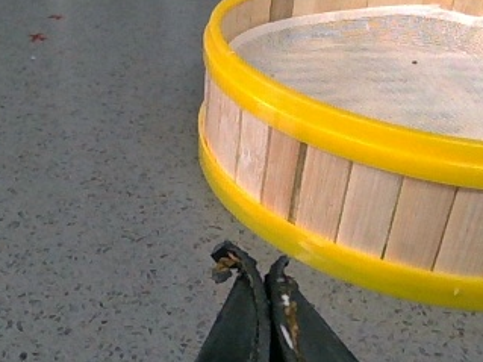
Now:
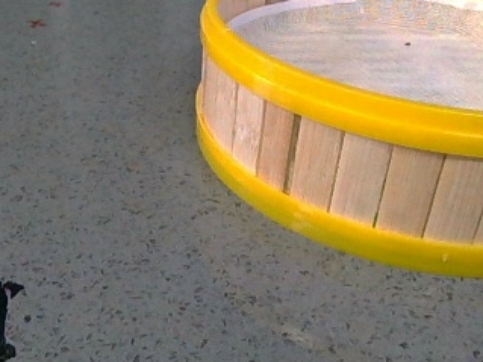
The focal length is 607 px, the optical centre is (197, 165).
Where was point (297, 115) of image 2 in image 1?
[303, 143]
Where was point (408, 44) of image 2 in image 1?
[415, 62]
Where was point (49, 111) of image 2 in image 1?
[48, 130]
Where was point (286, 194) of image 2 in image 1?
[292, 223]
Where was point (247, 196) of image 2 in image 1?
[251, 223]
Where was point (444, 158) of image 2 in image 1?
[456, 190]
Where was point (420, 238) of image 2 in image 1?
[430, 271]
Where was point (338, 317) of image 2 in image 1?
hidden
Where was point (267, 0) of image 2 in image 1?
[271, 17]
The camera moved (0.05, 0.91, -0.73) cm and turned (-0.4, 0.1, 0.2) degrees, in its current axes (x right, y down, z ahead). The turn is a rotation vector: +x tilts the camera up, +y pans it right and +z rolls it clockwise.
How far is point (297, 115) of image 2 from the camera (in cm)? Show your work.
Same point in image 1: (303, 143)
Lens distortion: small
Corrected for the turn = (303, 143) rotated by (0.4, -0.1, -0.2) degrees = (302, 138)
Disparity in y = 138 − 115 = 23 px
Pixels from centre = 138 − 165 = -27 px
Depth = (focal length × move down − pixels from centre × move ahead) / disparity = (607 × 0.91 − (-27) × (-0.73)) / 23 = (552.37 − 19.71) / 23 = 532.66 / 23 = 23.2 cm
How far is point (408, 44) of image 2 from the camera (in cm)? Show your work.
Same point in image 1: (415, 62)
Lens distortion: small
Corrected for the turn = (415, 62) rotated by (0.4, -0.1, -0.2) degrees = (414, 57)
Disparity in y = 57 − 44 = 13 px
Pixels from centre = 57 − 165 = -108 px
Depth = (focal length × move down − pixels from centre × move ahead) / disparity = (607 × 0.91 − (-108) × (-0.73)) / 13 = (552.37 − 78.84) / 13 = 473.53 / 13 = 36.4 cm
